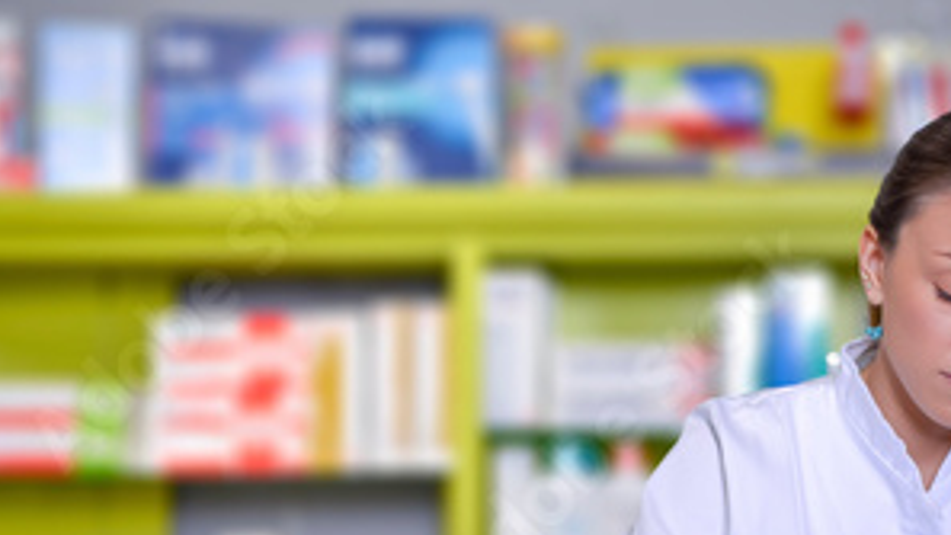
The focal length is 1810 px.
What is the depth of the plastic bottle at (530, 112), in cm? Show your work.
Endpoints: (534, 22), (534, 183)
Physical span ≈ 30.6 cm
Span in pixels = 183 - 22 = 161 px
Depth = focal length * physical span / span in pixels = 1810 * 30.6 / 161 = 344.0 cm
